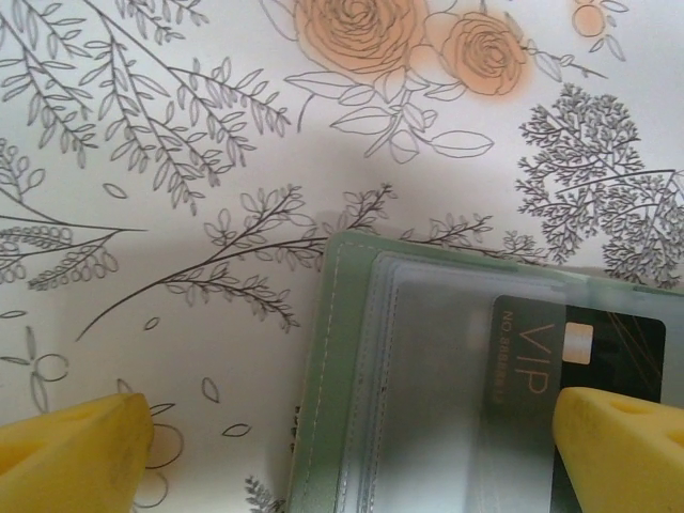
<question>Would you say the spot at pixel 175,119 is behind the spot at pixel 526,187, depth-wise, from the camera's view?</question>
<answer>no</answer>
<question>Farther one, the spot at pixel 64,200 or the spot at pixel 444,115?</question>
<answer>the spot at pixel 444,115</answer>
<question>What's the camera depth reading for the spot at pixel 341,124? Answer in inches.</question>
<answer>5 inches</answer>
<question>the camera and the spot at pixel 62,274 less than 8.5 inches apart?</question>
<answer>yes</answer>
